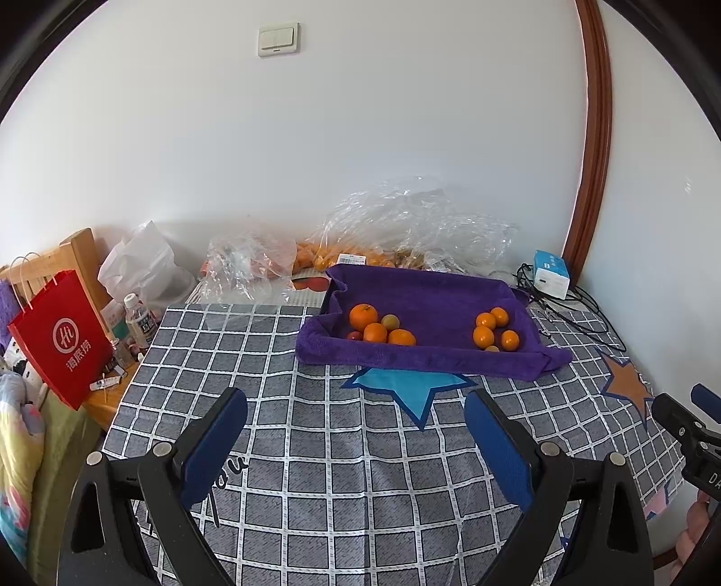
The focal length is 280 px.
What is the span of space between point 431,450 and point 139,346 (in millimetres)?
573

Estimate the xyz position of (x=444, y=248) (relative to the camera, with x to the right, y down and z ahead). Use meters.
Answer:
(0.188, -0.136, 0.555)

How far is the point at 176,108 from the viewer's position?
40.5 centimetres

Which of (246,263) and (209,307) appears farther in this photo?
(246,263)

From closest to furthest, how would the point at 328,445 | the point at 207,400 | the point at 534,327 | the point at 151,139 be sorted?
1. the point at 328,445
2. the point at 207,400
3. the point at 534,327
4. the point at 151,139

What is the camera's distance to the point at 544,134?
45.4cm

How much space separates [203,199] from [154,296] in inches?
10.06

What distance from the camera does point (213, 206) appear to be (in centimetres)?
56.1

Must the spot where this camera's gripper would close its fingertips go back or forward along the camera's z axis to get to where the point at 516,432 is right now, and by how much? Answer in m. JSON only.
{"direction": "back", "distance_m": 0.056}

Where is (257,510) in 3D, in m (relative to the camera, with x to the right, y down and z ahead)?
(-0.093, 0.186, 0.199)

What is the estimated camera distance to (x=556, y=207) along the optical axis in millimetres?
562

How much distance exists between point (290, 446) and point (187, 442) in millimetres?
215

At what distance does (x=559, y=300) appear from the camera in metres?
0.517

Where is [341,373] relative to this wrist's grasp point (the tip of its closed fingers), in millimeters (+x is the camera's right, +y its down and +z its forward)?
(-19, 43, 217)

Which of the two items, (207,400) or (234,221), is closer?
(207,400)

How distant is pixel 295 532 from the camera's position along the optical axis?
0.615 feet

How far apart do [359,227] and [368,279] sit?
132mm

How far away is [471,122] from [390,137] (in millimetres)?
190

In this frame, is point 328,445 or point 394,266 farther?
point 394,266

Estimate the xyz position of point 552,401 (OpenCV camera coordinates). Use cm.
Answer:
(27.1, 12.3, 29.9)

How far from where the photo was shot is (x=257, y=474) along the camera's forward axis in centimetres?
22.7

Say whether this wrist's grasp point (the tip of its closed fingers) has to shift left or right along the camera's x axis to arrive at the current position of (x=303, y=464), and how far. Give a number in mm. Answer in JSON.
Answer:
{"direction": "left", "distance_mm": 52}

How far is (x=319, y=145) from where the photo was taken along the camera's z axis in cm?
50.0

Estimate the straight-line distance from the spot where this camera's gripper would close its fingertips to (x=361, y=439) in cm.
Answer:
16.9

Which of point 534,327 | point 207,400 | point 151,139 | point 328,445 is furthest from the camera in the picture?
point 151,139

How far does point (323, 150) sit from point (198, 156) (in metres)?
0.294

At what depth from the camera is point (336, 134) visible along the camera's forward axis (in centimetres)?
48.7
